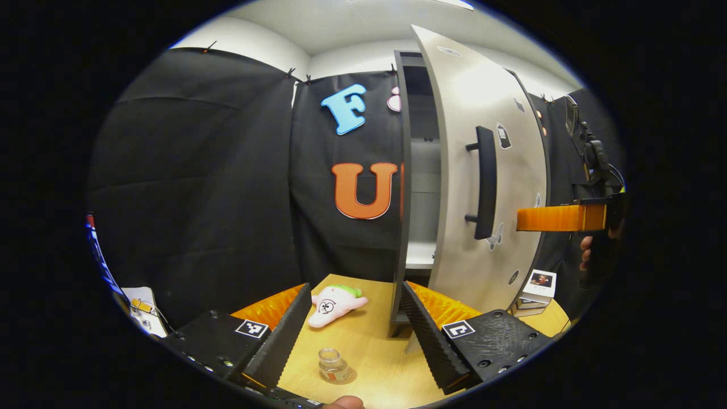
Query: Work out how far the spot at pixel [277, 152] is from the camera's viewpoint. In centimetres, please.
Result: I'd say 76.9 cm.
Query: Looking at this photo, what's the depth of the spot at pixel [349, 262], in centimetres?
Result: Close to 87.4 cm.
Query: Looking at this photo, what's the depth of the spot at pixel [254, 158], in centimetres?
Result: Depth: 68.9 cm.
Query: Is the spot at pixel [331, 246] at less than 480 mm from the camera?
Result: no
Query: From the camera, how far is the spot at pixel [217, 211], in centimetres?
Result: Estimated at 58.8 cm.
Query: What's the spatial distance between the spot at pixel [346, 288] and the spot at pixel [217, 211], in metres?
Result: approx 0.631 m
